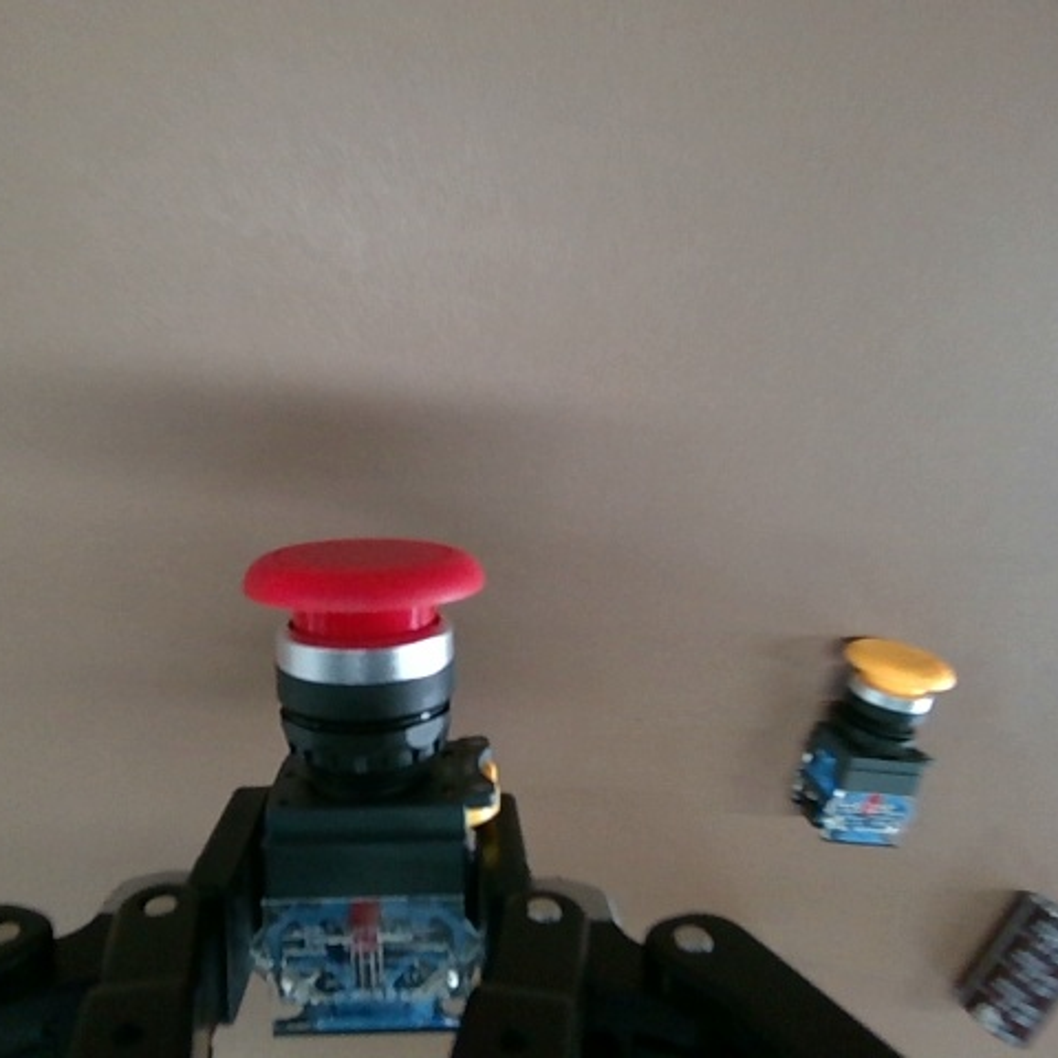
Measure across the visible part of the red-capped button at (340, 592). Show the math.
Actual size ≈ 3.9 cm
Edge pixels: (245, 592), (474, 592)
Size in the image = 474 - 245 = 229 px
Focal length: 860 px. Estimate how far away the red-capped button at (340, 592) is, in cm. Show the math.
Distance from the camera = focal length × actual size / size in the image = 860 × 3.9 / 229 = 14.6 cm
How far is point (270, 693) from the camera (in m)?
0.34
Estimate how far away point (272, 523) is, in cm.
31.9
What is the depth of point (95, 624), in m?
0.32
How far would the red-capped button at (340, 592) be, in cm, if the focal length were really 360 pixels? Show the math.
Distance from the camera = focal length × actual size / size in the image = 360 × 3.9 / 229 = 6.1 cm
